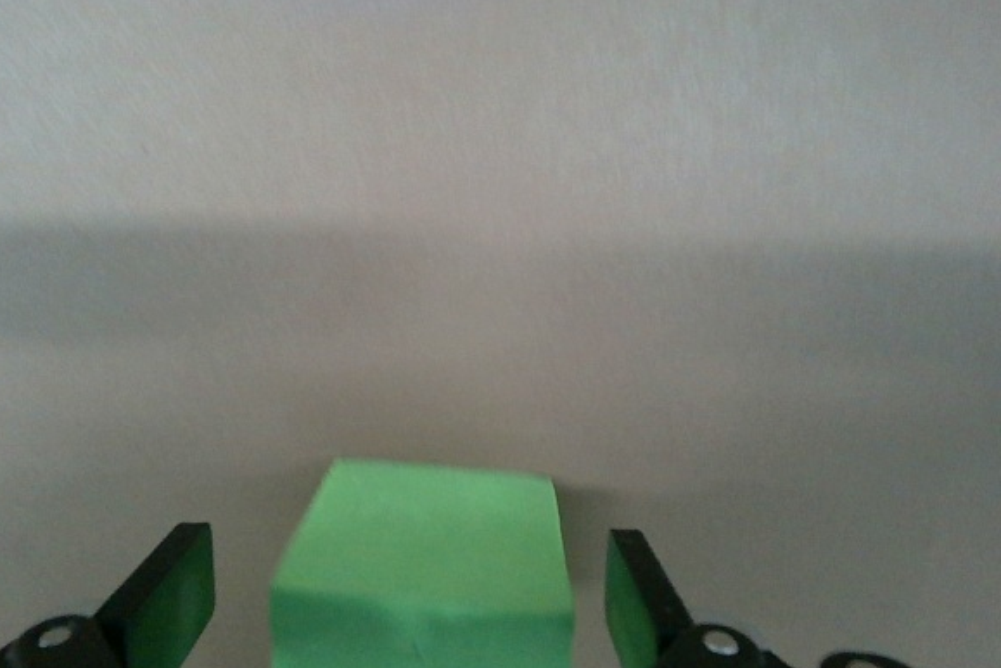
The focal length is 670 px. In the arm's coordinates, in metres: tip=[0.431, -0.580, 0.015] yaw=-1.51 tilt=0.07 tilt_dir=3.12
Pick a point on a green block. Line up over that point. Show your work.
Green block: at (417, 589)
Spot straight below the gripper: (411, 562)
Offset right in the image ≈ 0.004 m
Offset up in the image ≈ 0.014 m (measured in the arm's xy plane; from this camera angle, the point appears below the landing spot)
Image right, in the arm's axes = (cos(yaw), sin(yaw)) = (cos(-1.51), sin(-1.51)) = (0.061, -0.998)
Image up, in the arm's axes = (-sin(yaw), cos(yaw)) = (0.998, 0.061)
Move = offset right × image right + offset up × image up = 0.004 × (0.061, -0.998) + 0.014 × (0.998, 0.061) = (0.014, -0.003) m
Target = tip + move = (0.431, -0.580) + (0.014, -0.003) = (0.445, -0.583) m
Distance to move = √(0.014² + (-0.003)²) = 0.014 m
Lined up to begin with (within 0.02 m)? 0.014 < 0.02, so yes
